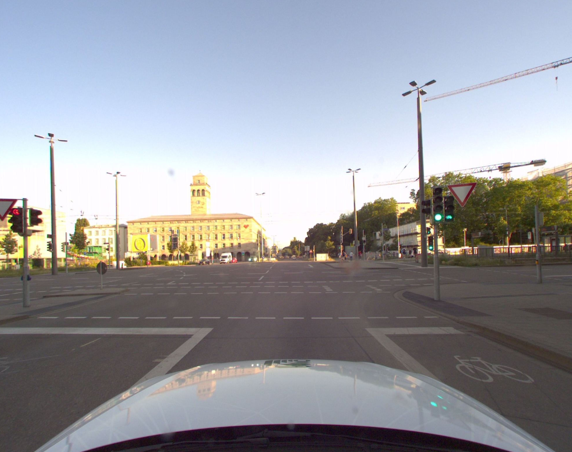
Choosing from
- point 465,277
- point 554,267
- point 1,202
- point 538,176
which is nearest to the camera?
point 1,202

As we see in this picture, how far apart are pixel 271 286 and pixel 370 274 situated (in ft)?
28.6

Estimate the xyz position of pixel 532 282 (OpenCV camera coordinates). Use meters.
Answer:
(11.54, 2.64, 13.14)

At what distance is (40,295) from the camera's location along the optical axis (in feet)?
43.9

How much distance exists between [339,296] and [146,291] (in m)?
8.81

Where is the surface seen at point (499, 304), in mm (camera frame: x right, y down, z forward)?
(6130, 2258, 8018)

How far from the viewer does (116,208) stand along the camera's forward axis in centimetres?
4292

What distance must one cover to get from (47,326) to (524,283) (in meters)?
17.7

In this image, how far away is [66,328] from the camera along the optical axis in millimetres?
6124

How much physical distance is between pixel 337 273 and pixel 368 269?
12.6ft

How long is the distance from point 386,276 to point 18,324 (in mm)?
16531

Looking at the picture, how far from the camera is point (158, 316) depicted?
24.2 ft

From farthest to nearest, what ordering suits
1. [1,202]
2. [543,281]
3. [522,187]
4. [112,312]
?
[522,187]
[543,281]
[1,202]
[112,312]

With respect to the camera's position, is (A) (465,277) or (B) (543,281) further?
(A) (465,277)

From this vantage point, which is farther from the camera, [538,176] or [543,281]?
[538,176]

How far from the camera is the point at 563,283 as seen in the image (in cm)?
1227

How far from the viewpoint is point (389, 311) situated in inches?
304

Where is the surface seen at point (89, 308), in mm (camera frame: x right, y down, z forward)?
(-6154, 2561, 8573)

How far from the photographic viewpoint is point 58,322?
660cm

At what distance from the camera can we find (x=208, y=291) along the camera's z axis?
1239 centimetres

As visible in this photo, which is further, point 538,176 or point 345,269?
point 538,176

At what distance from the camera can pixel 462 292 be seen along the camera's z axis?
10.6 m

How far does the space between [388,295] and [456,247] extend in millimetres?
77329
